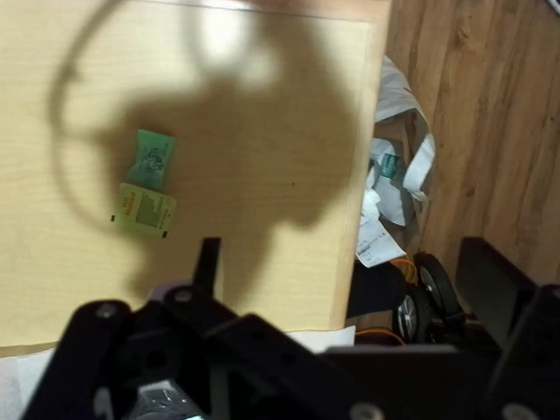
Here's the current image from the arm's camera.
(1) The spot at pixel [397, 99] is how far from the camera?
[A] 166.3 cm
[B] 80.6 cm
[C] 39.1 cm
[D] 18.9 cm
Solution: [B]
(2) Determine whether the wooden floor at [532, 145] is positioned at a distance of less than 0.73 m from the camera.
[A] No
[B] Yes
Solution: [A]
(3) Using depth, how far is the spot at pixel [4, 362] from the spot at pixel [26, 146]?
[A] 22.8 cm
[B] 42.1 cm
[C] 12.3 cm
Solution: [A]
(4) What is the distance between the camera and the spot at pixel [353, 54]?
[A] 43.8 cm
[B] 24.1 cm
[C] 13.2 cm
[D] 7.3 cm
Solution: [A]
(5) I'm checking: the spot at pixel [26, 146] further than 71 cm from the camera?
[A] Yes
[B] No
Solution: [B]
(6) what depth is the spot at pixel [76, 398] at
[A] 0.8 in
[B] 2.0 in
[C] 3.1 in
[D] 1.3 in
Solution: [C]
